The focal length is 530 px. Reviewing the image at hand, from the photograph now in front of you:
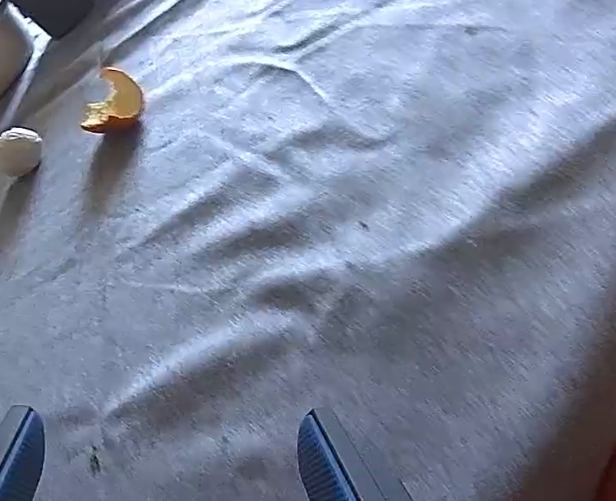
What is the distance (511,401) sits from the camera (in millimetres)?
164

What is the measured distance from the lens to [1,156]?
380 mm

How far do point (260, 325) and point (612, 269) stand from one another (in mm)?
145

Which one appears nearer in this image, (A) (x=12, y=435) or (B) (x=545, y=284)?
(A) (x=12, y=435)

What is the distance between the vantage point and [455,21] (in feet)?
0.880

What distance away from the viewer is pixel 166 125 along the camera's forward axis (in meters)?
0.338

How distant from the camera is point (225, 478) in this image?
7.62 inches

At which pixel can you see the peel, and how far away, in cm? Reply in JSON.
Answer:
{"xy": [115, 103], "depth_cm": 34.9}

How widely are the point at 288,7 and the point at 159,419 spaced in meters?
0.280

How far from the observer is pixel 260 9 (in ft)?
1.185

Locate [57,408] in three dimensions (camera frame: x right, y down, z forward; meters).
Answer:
(-0.130, 0.085, 0.250)

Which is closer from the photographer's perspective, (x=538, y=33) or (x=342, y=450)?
(x=342, y=450)

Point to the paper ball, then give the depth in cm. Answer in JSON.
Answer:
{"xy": [16, 151], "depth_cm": 37.8}

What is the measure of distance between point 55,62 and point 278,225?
1.370 ft

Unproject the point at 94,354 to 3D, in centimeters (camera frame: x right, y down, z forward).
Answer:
(-11.1, 5.5, 25.8)

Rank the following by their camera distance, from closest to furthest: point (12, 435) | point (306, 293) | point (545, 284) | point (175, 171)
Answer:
1. point (12, 435)
2. point (545, 284)
3. point (306, 293)
4. point (175, 171)

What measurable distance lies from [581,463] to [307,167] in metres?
0.181

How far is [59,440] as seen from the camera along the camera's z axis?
237 millimetres

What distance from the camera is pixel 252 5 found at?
370mm
